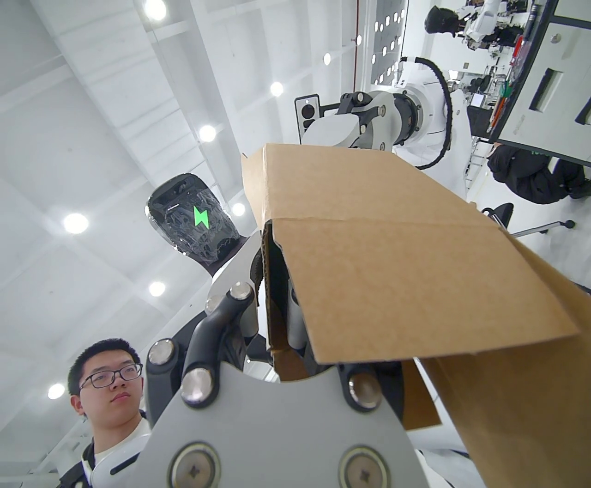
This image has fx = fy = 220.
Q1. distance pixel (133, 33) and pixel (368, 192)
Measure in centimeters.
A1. ~458.3 cm

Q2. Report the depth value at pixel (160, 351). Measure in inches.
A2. ~3.0 in

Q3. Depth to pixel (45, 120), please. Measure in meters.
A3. ~2.791 m

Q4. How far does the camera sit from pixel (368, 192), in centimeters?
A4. ~11.7 cm

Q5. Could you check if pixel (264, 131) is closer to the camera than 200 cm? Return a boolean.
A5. False

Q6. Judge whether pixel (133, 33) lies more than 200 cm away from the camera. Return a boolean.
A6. True

